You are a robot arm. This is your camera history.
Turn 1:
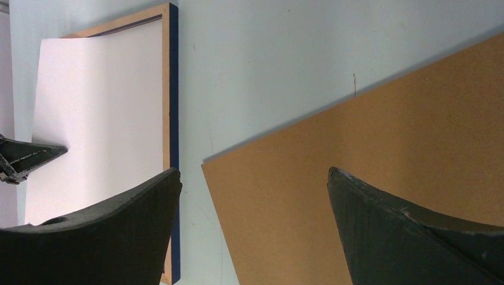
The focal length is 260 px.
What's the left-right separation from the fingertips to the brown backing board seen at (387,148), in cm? right: 13.9 cm
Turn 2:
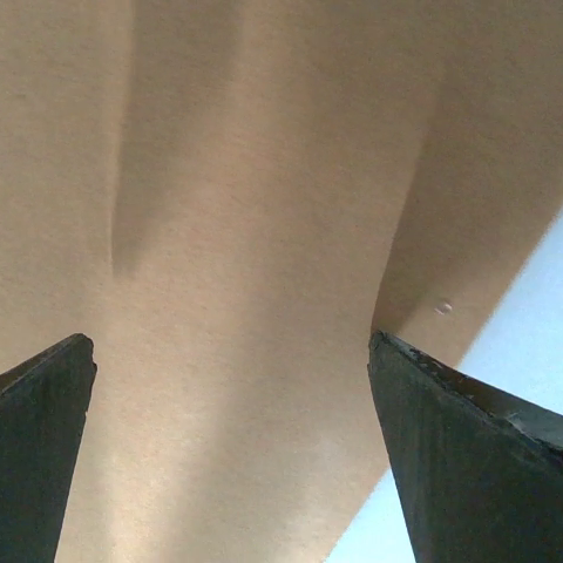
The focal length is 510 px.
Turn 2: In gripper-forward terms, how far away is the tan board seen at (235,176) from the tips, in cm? 2.7 cm
